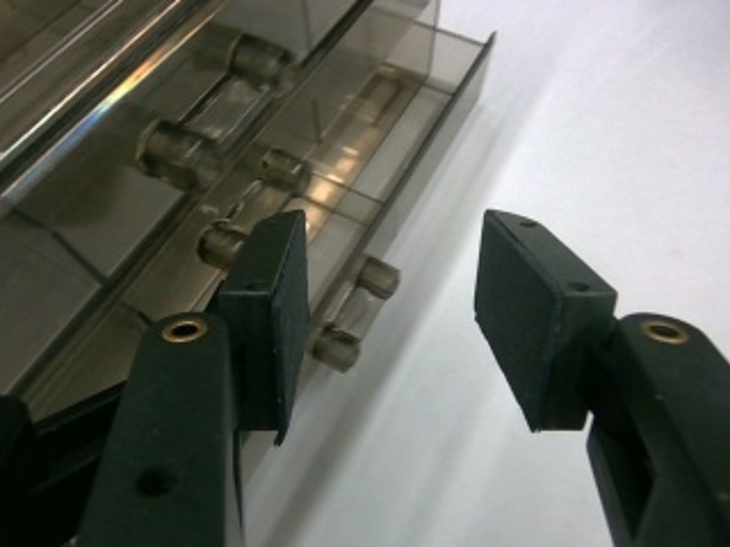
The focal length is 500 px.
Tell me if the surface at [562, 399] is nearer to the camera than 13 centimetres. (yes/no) Yes.
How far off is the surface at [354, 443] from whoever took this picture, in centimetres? Roughly 15 centimetres.
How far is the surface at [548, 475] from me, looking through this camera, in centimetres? Roughly 14 centimetres.
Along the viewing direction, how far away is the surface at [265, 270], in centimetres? Roughly 8 centimetres.
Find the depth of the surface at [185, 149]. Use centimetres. Roughly 8 centimetres.
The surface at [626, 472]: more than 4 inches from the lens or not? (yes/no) No.
